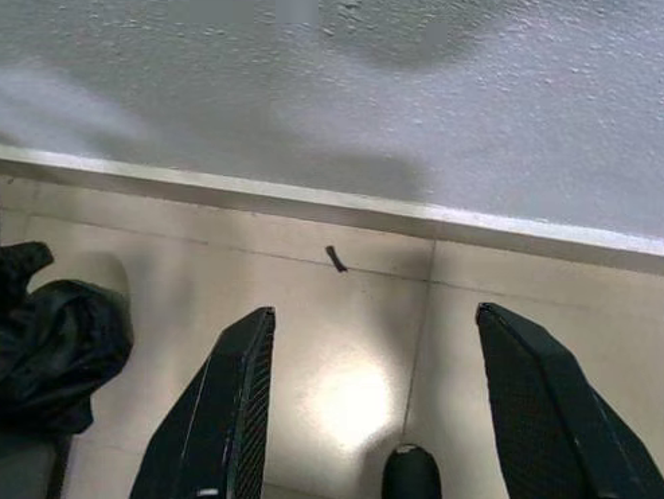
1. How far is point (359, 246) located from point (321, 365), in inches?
Around 6.4 inches
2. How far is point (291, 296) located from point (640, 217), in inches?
Around 16.2 inches
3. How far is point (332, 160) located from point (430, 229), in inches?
Around 7.7 inches
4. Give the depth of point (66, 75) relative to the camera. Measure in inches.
Around 17.1 inches
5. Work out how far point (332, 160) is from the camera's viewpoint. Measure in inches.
Around 20.4 inches
